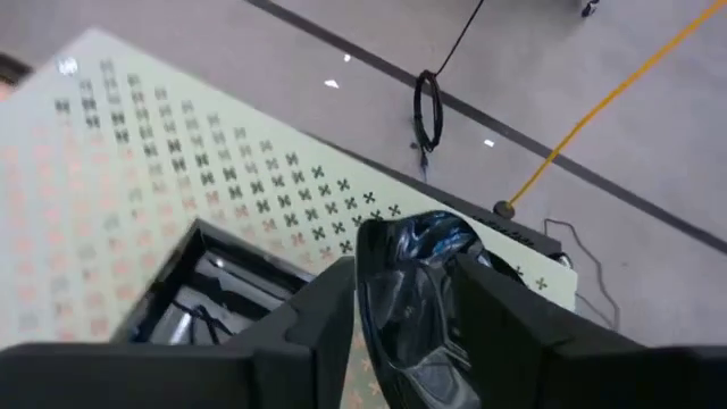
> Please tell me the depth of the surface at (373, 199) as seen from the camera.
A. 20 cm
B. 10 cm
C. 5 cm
A
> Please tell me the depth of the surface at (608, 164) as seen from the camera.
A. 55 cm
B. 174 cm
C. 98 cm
B
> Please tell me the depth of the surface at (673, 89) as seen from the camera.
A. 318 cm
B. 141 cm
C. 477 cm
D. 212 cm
D
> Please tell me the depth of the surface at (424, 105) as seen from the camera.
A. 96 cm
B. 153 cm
B
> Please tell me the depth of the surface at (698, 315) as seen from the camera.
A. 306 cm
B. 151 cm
B
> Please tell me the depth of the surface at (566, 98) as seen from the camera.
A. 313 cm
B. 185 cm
B
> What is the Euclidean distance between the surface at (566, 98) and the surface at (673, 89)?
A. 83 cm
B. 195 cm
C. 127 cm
A
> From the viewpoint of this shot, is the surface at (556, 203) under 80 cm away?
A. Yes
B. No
B
